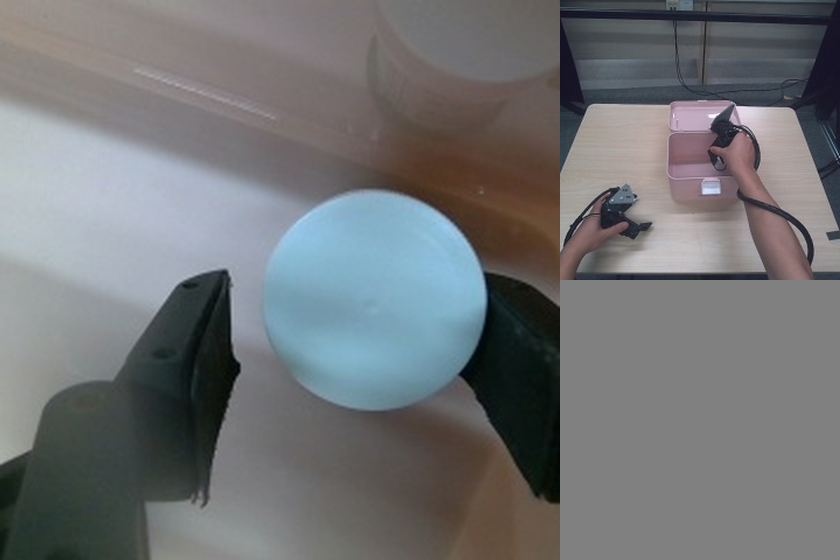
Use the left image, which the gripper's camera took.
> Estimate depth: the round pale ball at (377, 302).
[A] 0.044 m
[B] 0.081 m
[B]
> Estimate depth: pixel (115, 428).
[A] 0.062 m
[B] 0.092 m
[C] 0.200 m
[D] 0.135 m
[A]
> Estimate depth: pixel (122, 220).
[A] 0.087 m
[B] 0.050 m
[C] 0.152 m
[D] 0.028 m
[C]
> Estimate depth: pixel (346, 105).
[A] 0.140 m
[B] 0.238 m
[A]
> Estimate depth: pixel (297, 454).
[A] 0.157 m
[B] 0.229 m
[A]
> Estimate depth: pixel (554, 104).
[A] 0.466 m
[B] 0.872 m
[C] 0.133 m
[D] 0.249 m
[C]
